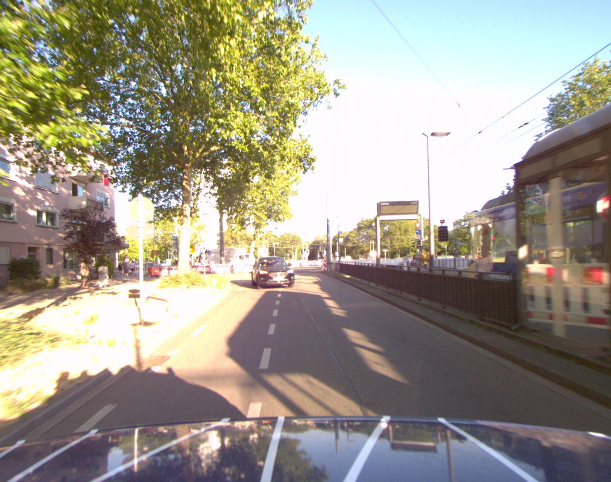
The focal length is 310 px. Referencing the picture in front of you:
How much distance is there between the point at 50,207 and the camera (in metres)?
22.3

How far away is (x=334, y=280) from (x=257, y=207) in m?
14.3

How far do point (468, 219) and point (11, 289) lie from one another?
2107 centimetres

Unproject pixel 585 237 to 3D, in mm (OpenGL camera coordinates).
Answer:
(5697, 50, -6914)

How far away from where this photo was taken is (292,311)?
372 inches

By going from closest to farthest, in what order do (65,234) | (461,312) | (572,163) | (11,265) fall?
(572,163)
(461,312)
(11,265)
(65,234)

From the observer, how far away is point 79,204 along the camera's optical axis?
24.3 meters

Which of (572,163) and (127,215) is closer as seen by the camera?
(572,163)

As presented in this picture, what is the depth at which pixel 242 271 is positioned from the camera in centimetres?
3387

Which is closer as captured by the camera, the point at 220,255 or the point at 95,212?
the point at 95,212

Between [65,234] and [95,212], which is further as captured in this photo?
[95,212]

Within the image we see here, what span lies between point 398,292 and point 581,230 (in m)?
4.73

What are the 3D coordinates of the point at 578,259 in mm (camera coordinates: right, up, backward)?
(5687, -416, -7039)

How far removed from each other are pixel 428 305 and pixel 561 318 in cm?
381

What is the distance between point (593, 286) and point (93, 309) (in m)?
12.8

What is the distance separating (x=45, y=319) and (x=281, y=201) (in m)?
23.8

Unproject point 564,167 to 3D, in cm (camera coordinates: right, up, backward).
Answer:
(321, 91, -426)

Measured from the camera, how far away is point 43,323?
24.1 ft

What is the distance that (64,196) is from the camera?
23929 mm

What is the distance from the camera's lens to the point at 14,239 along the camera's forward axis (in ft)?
62.5

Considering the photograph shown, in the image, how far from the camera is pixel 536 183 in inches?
185

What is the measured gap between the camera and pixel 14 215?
756 inches

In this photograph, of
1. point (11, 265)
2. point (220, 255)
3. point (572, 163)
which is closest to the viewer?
point (572, 163)
